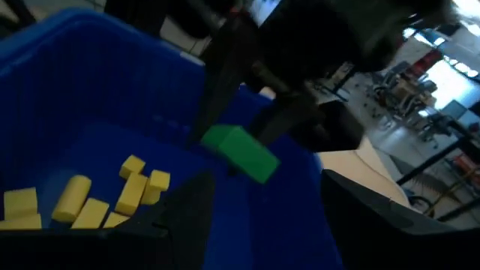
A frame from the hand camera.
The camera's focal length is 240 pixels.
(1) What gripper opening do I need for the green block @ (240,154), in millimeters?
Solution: I'd say 17 mm.
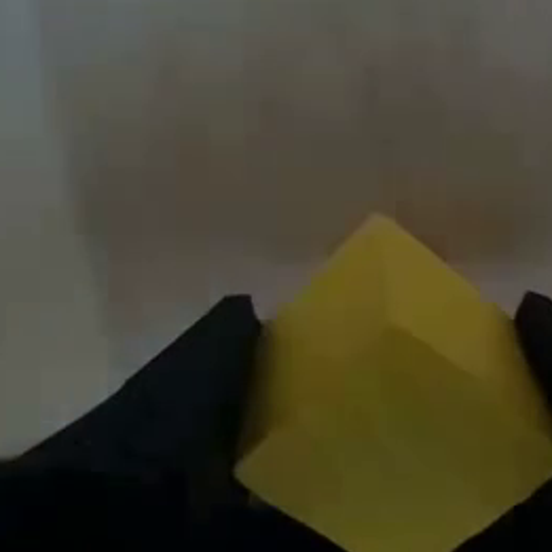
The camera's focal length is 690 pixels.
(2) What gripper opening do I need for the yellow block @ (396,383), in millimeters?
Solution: I'd say 40 mm.
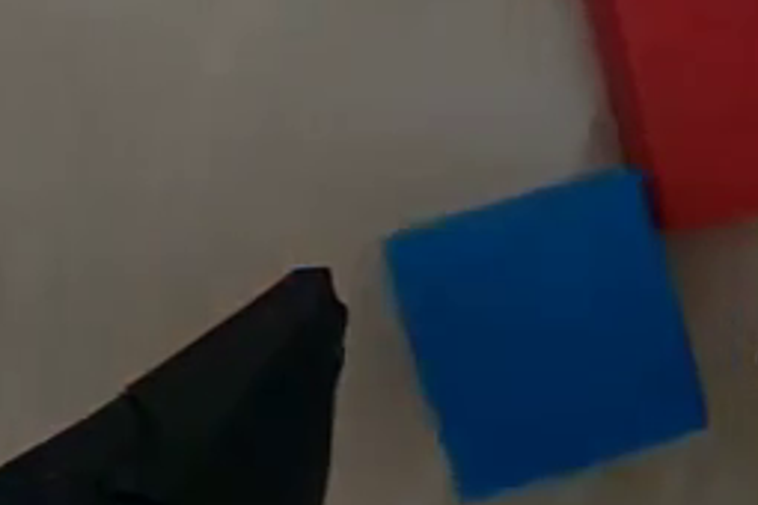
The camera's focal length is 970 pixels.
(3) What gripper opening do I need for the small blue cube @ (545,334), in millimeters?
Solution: I'd say 31 mm.
